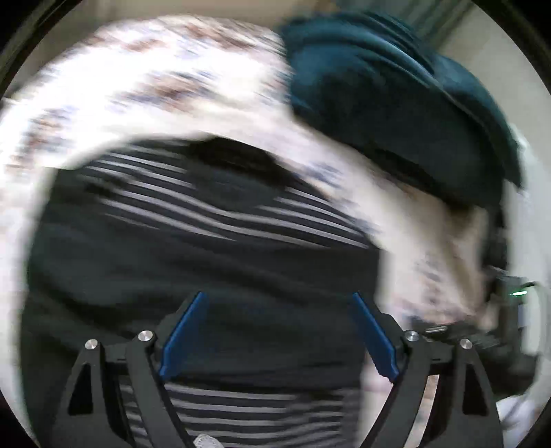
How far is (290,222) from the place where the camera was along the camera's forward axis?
29.2cm

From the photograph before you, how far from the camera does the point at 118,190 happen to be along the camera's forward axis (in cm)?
22.2

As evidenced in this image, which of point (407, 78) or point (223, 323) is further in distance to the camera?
point (407, 78)

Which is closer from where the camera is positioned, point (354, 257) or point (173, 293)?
point (173, 293)

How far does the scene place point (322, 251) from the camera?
0.957 ft

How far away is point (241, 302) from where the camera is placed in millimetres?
229

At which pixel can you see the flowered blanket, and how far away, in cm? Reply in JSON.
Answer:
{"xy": [145, 86], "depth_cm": 30.7}

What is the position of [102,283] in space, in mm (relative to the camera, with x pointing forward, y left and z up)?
(176, 205, -59)

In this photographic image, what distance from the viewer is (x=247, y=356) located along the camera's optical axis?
0.20 m

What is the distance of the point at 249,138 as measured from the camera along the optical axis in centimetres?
33.6

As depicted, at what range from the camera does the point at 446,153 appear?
0.35 meters

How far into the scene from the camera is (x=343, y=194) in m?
0.35

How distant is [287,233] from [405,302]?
0.813 ft

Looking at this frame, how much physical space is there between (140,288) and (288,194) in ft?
0.78

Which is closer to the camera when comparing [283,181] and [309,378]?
[309,378]

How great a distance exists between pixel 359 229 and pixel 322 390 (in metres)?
0.25

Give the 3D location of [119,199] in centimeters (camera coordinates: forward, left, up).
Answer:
(22.0, 21.2, 4.3)

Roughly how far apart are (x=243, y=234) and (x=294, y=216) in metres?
0.08
